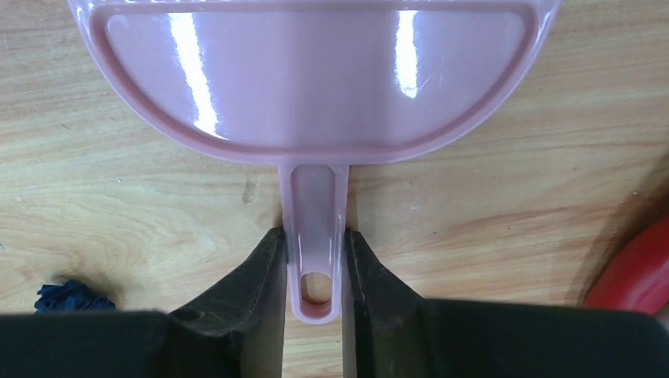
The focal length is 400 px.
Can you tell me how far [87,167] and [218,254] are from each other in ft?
0.19

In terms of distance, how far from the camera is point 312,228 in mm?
142

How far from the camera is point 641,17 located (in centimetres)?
10.8

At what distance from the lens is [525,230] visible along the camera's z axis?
14.9 cm

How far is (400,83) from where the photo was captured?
11.1 cm

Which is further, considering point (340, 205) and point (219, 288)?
point (340, 205)

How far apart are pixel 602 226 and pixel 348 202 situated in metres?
0.09

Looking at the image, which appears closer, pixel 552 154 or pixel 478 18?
pixel 478 18

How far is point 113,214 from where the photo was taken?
0.14 meters

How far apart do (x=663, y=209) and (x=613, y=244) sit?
0.02 metres

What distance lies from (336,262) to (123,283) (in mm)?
93

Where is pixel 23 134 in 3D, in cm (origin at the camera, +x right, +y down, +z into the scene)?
(-10.3, -1.8, 12.4)

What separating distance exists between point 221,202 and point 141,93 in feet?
0.15

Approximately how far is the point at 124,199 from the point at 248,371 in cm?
9.7

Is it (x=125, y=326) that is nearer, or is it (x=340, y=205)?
(x=125, y=326)

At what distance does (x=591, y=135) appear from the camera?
0.419ft

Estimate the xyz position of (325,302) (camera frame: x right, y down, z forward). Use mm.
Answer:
(-4, 48, 167)

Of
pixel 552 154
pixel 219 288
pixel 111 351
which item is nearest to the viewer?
pixel 111 351

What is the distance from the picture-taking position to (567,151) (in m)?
0.13

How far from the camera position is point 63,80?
114 millimetres

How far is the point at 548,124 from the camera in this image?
0.12 meters

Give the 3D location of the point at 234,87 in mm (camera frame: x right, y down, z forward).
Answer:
(-28, -29, 111)

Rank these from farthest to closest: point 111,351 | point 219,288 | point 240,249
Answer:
point 240,249
point 219,288
point 111,351
